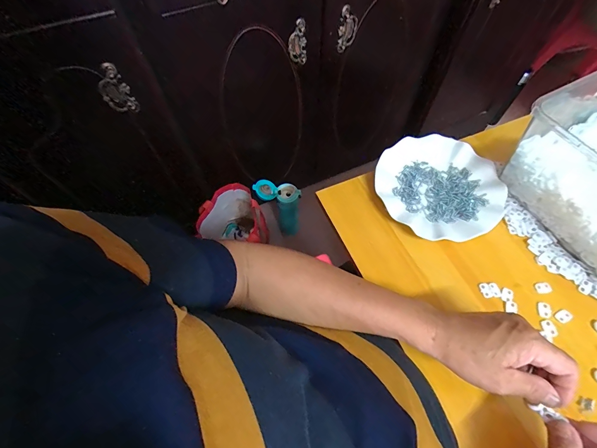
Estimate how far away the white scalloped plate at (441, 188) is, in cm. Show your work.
Opposite edges: (374, 187), (507, 187)
Real size ≈ 20.2 cm
Size in pixels = 507 - 374 = 133 px
Focal length ≈ 310 px
Depth = focal length * real size / size in pixels = 310 * 20.2 / 133 = 47.1 cm
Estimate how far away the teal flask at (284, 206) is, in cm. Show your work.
Opposite edges: (260, 179), (296, 233)
Real size ≈ 19.1 cm
Size in pixels = sqrt((296 - 260)^2 + (233 - 179)^2) = 65 px
Depth = focal length * real size / size in pixels = 310 * 19.1 / 65 = 91.1 cm
